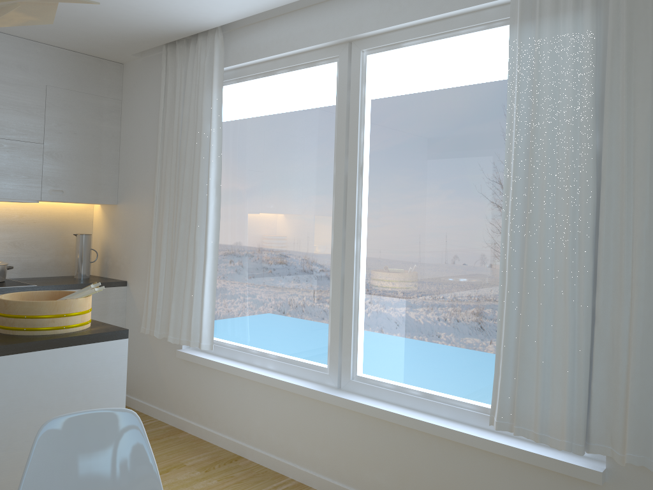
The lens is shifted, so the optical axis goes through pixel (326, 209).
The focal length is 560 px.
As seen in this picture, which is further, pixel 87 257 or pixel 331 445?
pixel 87 257

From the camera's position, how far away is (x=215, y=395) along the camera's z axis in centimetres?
367

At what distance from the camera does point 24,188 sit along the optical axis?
4.04 m

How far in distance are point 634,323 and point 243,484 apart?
2196 millimetres

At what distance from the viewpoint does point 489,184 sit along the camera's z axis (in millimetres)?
2604

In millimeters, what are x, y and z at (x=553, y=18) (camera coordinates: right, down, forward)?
(916, -768, 2275)

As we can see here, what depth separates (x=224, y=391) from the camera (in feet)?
11.9

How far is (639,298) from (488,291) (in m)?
0.69

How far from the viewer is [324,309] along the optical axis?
3.22 metres

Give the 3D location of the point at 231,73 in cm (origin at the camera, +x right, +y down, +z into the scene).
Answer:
(-64, -91, 381)

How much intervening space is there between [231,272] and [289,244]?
58 centimetres

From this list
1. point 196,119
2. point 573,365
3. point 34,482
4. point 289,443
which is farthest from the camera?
point 196,119

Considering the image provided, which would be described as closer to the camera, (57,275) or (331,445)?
(331,445)

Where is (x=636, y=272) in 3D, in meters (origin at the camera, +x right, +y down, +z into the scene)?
(1.11, 0.23, 2.03)

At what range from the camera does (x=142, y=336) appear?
426 centimetres

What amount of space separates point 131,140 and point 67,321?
2.39m

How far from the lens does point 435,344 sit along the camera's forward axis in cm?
275

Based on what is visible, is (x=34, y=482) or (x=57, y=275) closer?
(x=34, y=482)

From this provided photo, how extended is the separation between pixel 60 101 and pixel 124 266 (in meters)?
1.34

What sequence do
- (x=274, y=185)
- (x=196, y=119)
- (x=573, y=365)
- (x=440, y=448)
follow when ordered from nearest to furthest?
(x=573, y=365) < (x=440, y=448) < (x=274, y=185) < (x=196, y=119)

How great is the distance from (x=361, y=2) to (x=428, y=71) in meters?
0.56

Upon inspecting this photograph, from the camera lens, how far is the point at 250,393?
3456mm

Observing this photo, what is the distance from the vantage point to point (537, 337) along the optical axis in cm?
224
